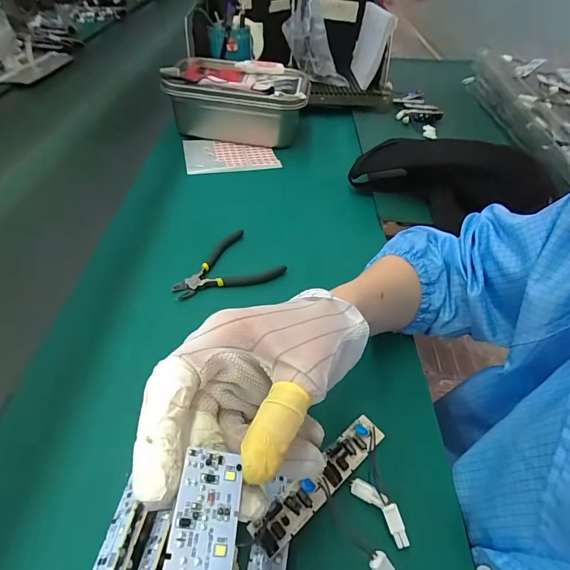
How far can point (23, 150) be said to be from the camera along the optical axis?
0.737 meters

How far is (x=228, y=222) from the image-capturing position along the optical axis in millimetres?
622

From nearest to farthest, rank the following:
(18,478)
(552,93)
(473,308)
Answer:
1. (473,308)
2. (18,478)
3. (552,93)

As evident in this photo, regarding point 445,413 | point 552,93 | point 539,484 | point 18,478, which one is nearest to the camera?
point 539,484

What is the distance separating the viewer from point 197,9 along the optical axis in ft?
2.437

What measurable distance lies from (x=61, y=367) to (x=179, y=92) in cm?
46.0

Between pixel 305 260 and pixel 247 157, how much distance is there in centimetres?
20.6

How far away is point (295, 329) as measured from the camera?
0.619 ft

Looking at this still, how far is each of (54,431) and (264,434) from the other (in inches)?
18.43

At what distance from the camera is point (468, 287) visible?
32.1 centimetres

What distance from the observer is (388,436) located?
0.313 m

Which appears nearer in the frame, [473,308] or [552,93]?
[473,308]

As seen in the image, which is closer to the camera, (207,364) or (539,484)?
(207,364)

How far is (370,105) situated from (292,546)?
0.797m

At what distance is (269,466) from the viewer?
14.9 centimetres

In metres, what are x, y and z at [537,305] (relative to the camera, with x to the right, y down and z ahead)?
(0.175, 0.014, 0.259)

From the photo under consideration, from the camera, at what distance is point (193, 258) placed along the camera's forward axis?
0.587 m

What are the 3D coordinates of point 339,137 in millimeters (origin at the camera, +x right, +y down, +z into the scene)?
(107, -288, 727)

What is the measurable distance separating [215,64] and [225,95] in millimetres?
141

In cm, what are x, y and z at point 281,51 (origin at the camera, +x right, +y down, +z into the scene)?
(-0.8, -53.7, 85.7)

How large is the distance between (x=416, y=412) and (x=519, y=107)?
2.070ft

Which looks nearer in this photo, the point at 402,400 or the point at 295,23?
the point at 402,400

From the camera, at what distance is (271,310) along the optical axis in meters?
0.196
